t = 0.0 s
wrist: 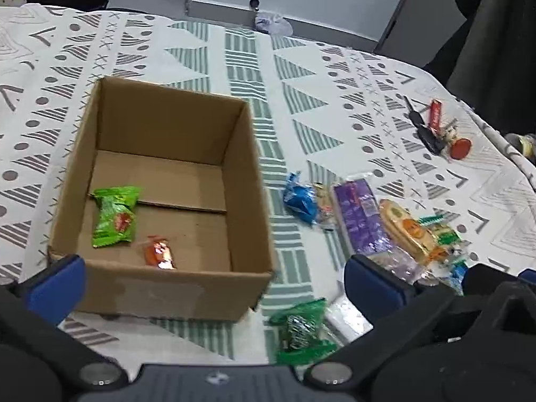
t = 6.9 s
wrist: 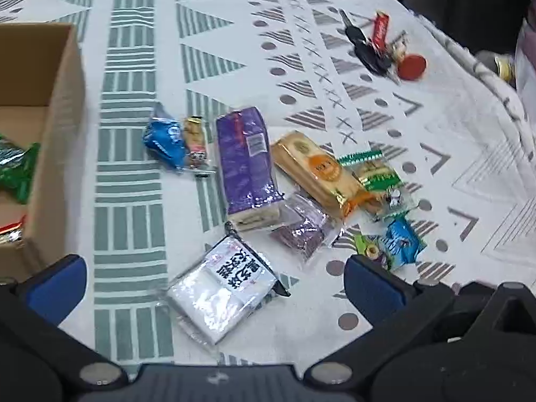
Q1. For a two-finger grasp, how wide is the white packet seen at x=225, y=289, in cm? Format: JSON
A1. {"answer_cm": 6.6}

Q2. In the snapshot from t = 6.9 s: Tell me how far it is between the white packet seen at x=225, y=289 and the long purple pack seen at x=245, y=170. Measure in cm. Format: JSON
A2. {"answer_cm": 10.4}

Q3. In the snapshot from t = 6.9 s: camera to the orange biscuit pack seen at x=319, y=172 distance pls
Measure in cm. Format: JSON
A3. {"answer_cm": 34.1}

